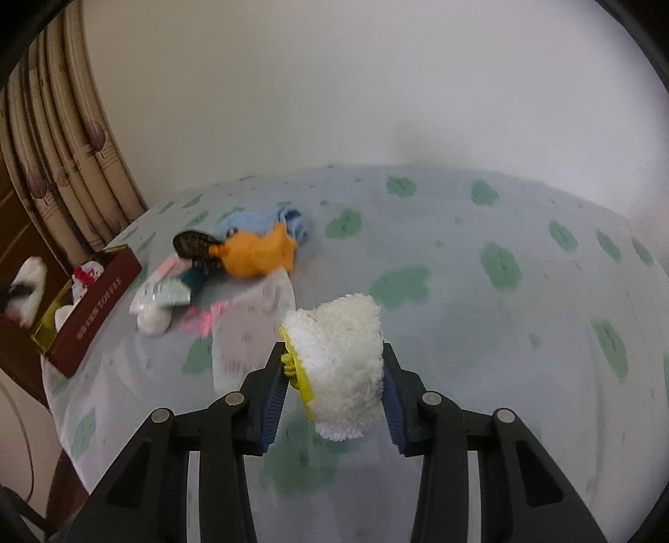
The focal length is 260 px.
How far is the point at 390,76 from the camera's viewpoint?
30.4 centimetres

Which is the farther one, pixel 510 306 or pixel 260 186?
pixel 260 186

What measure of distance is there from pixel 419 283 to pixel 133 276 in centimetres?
40.7

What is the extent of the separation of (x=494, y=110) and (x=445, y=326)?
0.351 meters

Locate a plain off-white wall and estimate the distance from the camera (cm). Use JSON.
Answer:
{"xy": [376, 83], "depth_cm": 32.2}

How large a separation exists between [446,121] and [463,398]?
396mm

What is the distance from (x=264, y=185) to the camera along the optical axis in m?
0.463

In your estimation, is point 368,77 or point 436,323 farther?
point 368,77

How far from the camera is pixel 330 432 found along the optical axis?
106 millimetres

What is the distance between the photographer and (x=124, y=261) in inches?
11.96

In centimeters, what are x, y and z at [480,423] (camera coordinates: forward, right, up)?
(6.5, 4.7, -4.5)

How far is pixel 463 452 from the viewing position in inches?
2.00

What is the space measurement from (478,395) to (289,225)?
236 millimetres

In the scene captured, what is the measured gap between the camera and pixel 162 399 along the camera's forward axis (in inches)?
6.57

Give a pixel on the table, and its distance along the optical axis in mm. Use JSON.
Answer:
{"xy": [480, 334], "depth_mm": 161}

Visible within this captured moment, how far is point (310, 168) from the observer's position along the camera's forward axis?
1.558ft

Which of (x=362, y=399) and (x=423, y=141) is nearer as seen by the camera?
(x=362, y=399)

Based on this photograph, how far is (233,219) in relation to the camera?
303 millimetres

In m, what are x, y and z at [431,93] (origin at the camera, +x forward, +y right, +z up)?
(0.303, 0.153, 0.300)
